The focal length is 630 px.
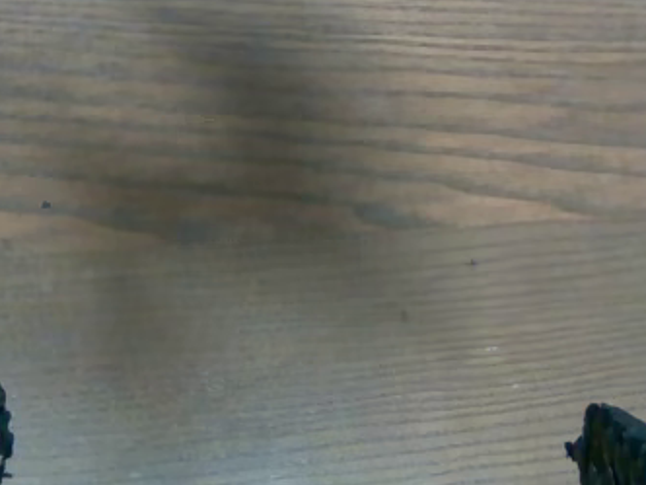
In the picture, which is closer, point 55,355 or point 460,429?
point 55,355

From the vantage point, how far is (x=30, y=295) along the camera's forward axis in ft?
0.754

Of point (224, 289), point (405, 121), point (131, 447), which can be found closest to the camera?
point (131, 447)

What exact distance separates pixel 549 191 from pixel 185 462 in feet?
0.627

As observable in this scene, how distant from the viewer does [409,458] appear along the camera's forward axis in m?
0.243

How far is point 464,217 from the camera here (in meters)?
0.274

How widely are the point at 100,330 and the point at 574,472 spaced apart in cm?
19.2

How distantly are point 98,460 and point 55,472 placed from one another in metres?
0.014

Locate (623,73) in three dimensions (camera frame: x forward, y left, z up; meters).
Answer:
(0.313, -0.149, 0.084)

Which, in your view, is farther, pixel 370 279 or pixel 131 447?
pixel 370 279

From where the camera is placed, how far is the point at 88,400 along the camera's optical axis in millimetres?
225

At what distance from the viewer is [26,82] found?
0.249 meters

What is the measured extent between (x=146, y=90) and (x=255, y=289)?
0.095 metres

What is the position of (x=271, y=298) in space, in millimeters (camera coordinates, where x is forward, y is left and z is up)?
(248, 20, -22)

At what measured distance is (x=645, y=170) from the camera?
11.81 inches

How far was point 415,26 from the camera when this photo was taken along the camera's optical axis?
0.295 m

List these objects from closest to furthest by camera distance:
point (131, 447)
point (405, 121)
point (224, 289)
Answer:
1. point (131, 447)
2. point (224, 289)
3. point (405, 121)

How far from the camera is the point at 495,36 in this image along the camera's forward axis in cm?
30.3

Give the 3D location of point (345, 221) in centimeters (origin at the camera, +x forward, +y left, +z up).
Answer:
(26.3, -0.9, 0.9)

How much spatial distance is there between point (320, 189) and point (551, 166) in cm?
10.9

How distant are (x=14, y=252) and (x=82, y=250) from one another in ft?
0.080

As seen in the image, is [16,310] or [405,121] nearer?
[16,310]

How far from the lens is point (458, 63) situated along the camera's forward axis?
11.59 inches
